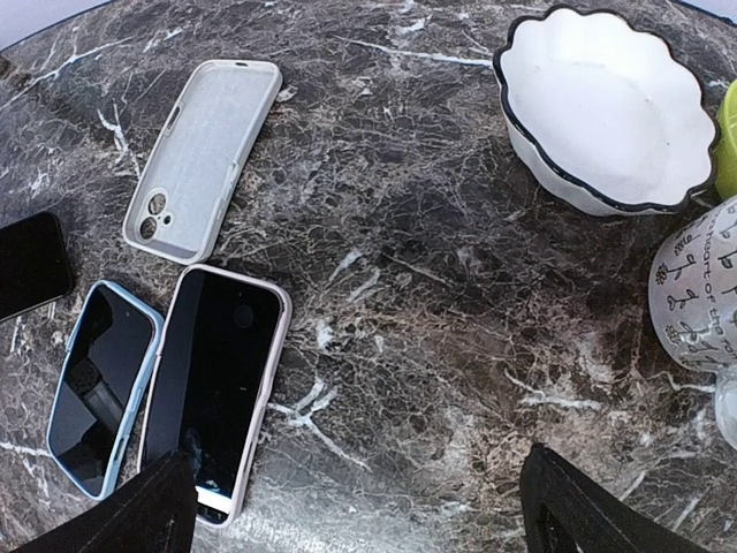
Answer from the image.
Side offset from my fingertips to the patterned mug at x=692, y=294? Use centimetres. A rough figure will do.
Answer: 15 centimetres to the right, more or less.
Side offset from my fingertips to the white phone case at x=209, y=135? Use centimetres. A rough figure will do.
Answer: 10 centimetres to the left, more or less.
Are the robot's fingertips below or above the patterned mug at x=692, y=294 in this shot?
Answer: The robot's fingertips appear below the patterned mug at x=692, y=294 in the shot.
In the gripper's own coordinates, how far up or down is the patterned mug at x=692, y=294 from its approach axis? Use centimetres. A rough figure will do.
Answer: Move 2 centimetres up.
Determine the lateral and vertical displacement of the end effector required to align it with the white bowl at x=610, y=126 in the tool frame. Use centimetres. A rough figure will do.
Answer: Move the gripper 15 centimetres to the right and 9 centimetres up.
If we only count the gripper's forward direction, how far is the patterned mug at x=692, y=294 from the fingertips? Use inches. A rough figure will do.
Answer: Around 2 inches to go.
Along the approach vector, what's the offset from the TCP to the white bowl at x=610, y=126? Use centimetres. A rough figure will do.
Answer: 16 centimetres.
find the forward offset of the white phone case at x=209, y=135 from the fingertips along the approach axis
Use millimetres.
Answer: Around 203 millimetres forward.
